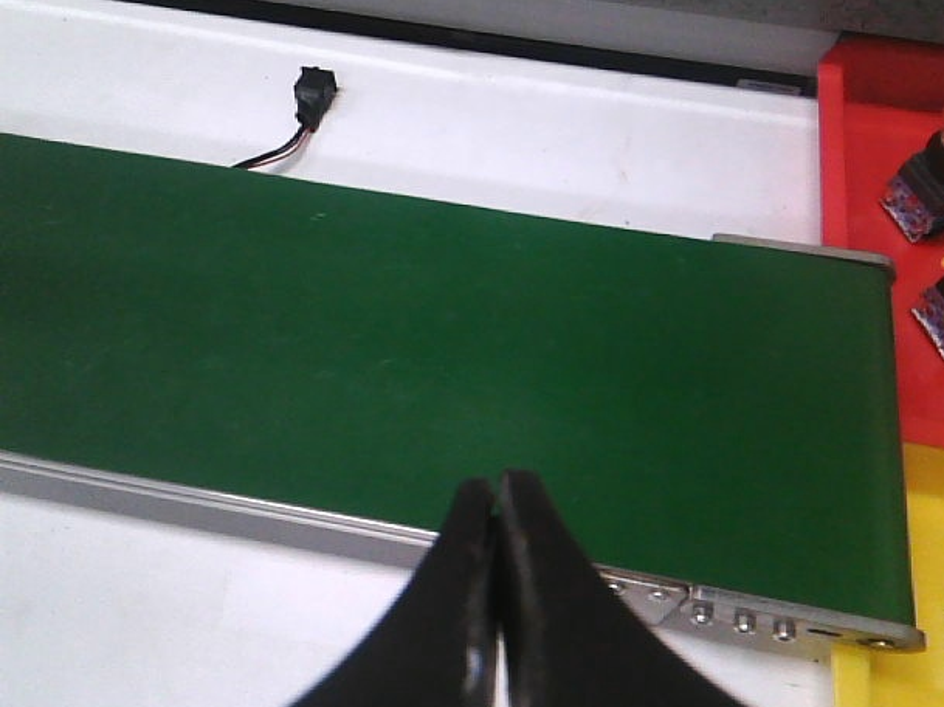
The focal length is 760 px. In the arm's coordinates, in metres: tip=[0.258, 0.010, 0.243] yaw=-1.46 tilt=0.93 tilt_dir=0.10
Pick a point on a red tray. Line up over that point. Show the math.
Red tray: pixel (913, 389)
Going straight down, the gripper lands at: (506, 689)
Error right in the picture ≈ 0.200 m
Error up in the picture ≈ 0.138 m
Picture right, in the arm's axes = (cos(yaw), sin(yaw)) = (cos(-1.46), sin(-1.46)) = (0.111, -0.994)
Picture up, in the arm's axes = (-sin(yaw), cos(yaw)) = (0.994, 0.111)
Move = error right * picture right + error up * picture up = 0.200 * (0.111, -0.994) + 0.138 * (0.994, 0.111) = (0.159, -0.183) m
New position = tip + move = (0.258, 0.010) + (0.159, -0.183) = (0.417, -0.173) m
Length of the move = sqrt(0.159^2 + (-0.183)^2) = 0.242 m
Lined up before the move (within 0.02 m)? 0.242 >= 0.02, so no
